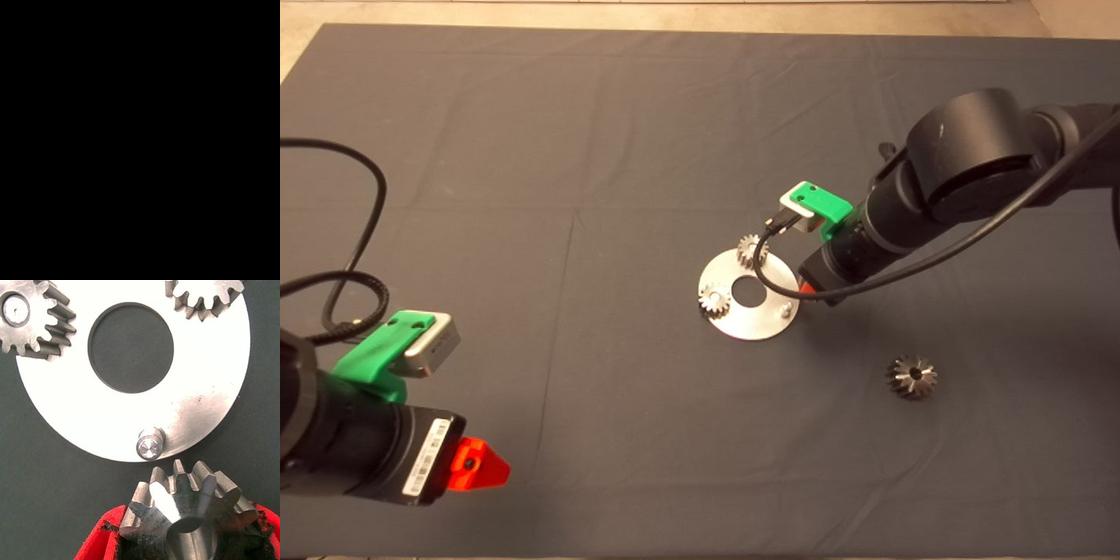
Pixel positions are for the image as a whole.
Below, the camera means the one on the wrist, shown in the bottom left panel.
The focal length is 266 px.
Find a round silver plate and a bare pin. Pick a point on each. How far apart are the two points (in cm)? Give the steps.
Round silver plate: at (207, 382), depth ≈ 16.0 cm
Bare pin: at (147, 445), depth ≈ 14.5 cm
Gap across the image ≈ 5.1 cm
Depth gap = 16.0 - 14.5 = 1.5 cm
Straight-line distance = √(gap across the image² + depth gap²) = √(5.1² + 1.5²) = 5.3 cm
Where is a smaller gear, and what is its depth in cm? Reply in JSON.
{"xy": [189, 540], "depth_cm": 8.0}
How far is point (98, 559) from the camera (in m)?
0.08
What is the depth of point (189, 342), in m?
0.15
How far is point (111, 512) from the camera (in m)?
0.09
